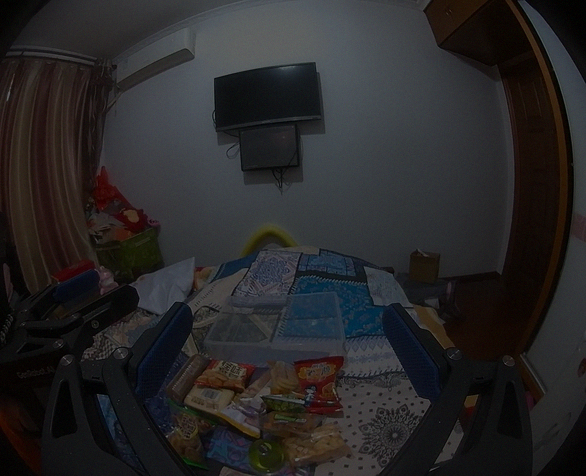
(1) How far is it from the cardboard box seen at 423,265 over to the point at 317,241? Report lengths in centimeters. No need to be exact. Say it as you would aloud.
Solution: Seventy-six centimetres
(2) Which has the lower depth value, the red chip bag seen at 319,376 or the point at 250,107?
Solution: The red chip bag seen at 319,376
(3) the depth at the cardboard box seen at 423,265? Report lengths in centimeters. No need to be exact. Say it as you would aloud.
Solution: One hundred twenty-six centimetres
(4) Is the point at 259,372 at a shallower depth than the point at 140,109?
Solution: Yes
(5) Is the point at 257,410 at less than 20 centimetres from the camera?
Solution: No
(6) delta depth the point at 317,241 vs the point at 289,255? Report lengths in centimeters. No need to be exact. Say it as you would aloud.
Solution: Seventy-nine centimetres
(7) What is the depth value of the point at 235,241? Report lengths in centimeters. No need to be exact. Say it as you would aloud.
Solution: One hundred seventy centimetres
